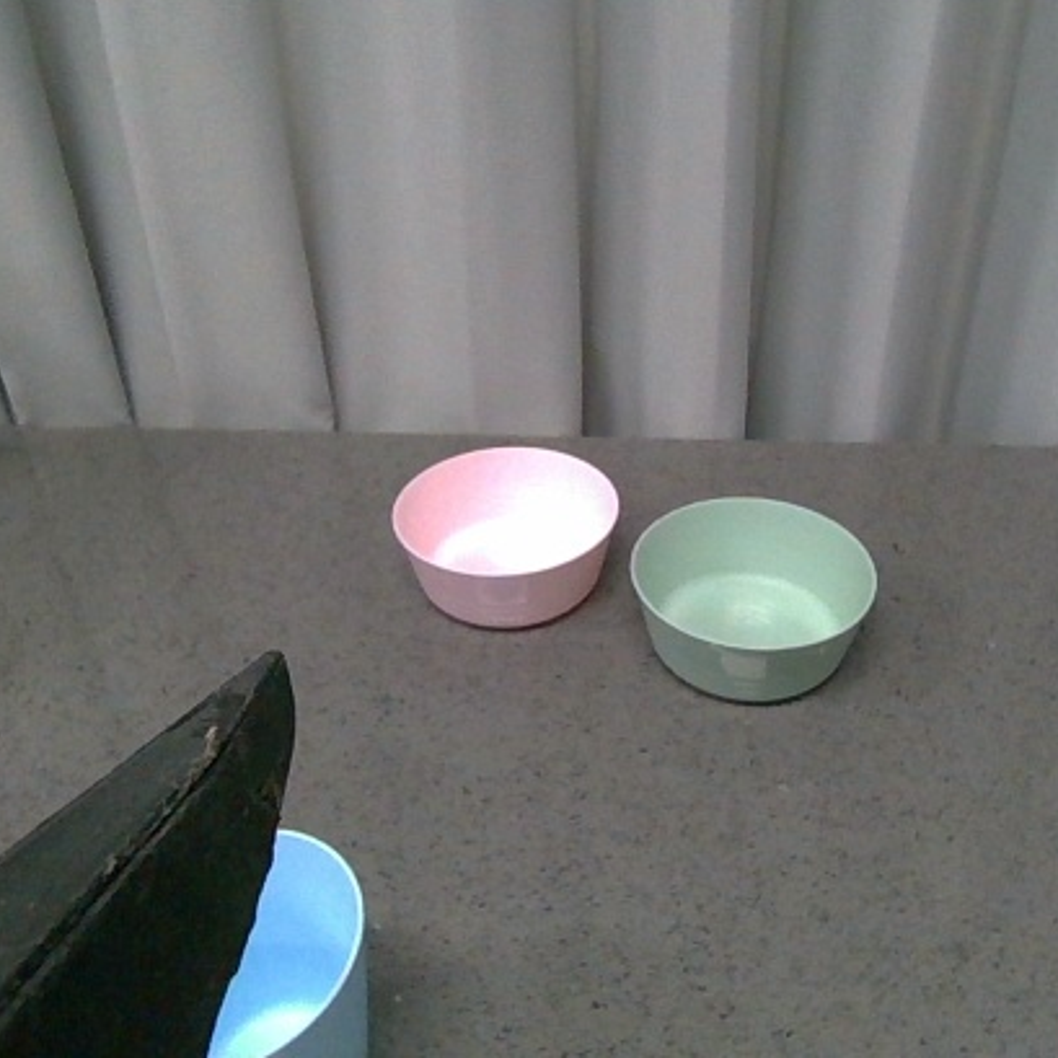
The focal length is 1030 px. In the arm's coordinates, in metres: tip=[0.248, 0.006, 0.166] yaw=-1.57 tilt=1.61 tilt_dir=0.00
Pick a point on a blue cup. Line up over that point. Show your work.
Blue cup: at (280, 981)
Going straight down, the gripper lands: below the picture
Error right in the picture: about -0.130 m
Error up in the picture: about 0.149 m
Picture right, in the arm's axes = (cos(yaw), sin(yaw)) = (cos(-1.57), sin(-1.57)) = (0.001, -1.000)
Picture up, in the arm's axes = (-sin(yaw), cos(yaw)) = (1.000, 0.001)
Move = error right * picture right + error up * picture up = -0.130 * (0.001, -1.000) + 0.149 * (1.000, 0.001) = (0.149, 0.130) m
Target = tip + move = (0.248, 0.006) + (0.149, 0.130) = (0.397, 0.136) m
Length of the move = sqrt(0.149^2 + 0.130^2) = 0.198 m
Already lined up (within 0.02 m)? 0.198 >= 0.02, so no
